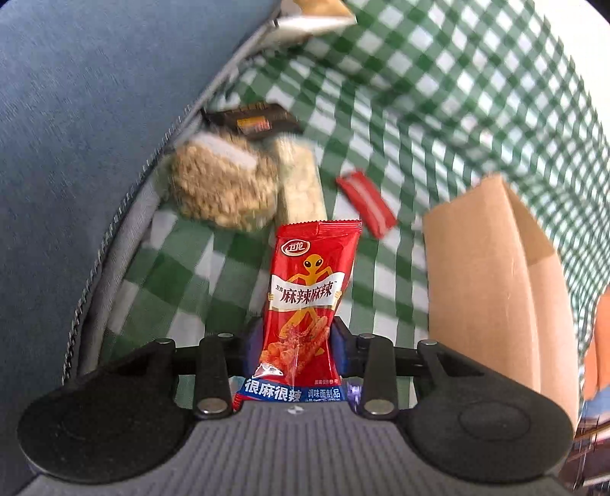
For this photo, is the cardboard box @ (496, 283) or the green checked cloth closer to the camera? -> the cardboard box
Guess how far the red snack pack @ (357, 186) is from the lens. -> around 0.313 meters
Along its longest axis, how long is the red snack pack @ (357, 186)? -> around 0.081 meters
